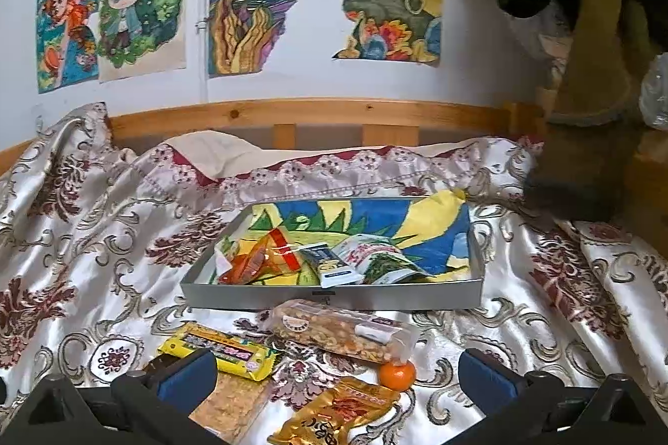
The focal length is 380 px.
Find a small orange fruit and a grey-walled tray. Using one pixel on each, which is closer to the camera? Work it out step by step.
Small orange fruit: pixel (396, 376), depth ≈ 31.6 cm
Grey-walled tray: pixel (457, 295), depth ≈ 37.4 cm
Comparison: 31.6 < 37.4
Closer to the camera: small orange fruit
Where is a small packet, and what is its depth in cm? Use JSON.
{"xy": [242, 358], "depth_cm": 32.3}
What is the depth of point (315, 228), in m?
0.598
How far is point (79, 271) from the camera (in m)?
0.416
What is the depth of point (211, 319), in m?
0.415
